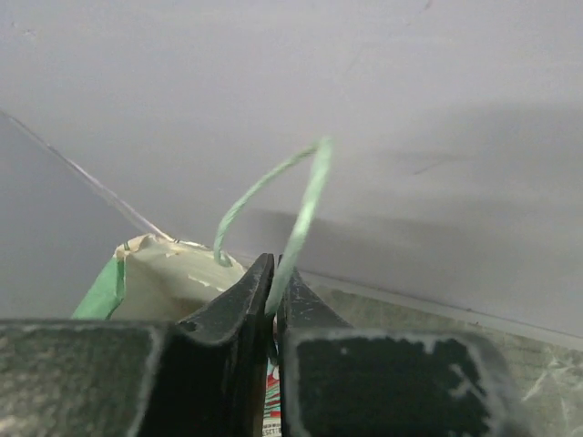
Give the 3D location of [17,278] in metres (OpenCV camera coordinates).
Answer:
(-0.241, 0.051, 0.312)

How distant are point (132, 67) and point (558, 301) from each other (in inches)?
13.27

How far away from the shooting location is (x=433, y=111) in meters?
0.157

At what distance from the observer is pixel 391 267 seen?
32.0 cm

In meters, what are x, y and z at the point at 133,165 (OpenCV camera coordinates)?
(-0.140, -0.050, 0.317)

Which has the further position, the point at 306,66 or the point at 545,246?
the point at 545,246

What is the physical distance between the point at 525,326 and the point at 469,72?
29.2 centimetres

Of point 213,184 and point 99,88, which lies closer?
point 99,88

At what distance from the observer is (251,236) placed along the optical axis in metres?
0.372

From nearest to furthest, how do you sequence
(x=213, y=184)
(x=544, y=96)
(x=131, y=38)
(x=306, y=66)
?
(x=544, y=96)
(x=306, y=66)
(x=131, y=38)
(x=213, y=184)

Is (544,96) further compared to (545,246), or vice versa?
(545,246)

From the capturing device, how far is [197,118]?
22.3 cm

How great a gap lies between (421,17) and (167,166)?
22.9 cm

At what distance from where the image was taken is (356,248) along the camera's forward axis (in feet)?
1.016

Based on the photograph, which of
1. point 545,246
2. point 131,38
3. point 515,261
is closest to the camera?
point 131,38

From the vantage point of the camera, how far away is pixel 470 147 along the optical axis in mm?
168

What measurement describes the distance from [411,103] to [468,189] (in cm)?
6.8

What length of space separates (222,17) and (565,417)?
1.291 feet

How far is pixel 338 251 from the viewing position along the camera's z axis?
0.331 meters

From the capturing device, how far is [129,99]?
0.756 ft

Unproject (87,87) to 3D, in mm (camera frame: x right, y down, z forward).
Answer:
(-134, -88, 234)

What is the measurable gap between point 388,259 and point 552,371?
18.2cm

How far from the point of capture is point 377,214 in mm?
250
